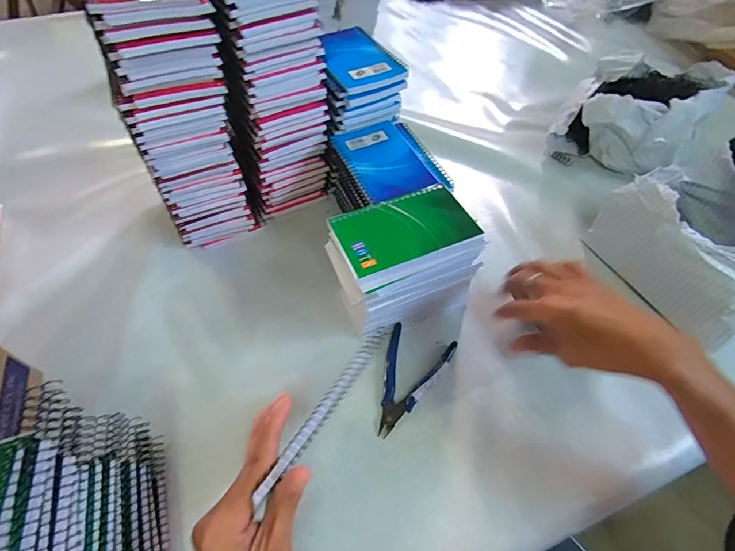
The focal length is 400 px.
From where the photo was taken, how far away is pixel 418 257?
14.40 inches

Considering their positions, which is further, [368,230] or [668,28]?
[668,28]

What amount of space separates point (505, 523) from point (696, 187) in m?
0.459

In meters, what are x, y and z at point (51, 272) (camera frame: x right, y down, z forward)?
(-0.398, -0.004, 0.507)

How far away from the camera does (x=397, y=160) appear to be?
1.533 ft

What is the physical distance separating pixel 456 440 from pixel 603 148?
494 millimetres

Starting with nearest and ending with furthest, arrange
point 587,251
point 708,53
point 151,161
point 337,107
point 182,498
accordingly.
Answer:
point 182,498
point 151,161
point 337,107
point 587,251
point 708,53

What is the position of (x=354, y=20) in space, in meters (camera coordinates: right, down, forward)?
(-0.028, -0.559, 0.884)

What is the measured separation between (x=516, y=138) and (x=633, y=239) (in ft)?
0.969

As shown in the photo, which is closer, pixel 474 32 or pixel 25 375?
pixel 25 375

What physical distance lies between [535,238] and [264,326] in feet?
1.254

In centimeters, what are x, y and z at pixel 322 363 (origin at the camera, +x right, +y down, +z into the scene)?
(-5.0, 9.6, 44.2)

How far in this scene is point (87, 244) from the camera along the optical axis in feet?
1.768

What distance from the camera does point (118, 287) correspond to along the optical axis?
50.9 cm

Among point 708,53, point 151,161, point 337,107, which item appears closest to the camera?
point 151,161

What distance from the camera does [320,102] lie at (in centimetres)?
46.5

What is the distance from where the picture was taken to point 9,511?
0.216 m

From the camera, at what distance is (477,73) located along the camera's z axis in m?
0.877

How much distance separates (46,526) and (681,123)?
0.767 meters

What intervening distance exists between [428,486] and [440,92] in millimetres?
672

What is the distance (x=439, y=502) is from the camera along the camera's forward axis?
1.180 feet

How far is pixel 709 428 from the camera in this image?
28.2 cm
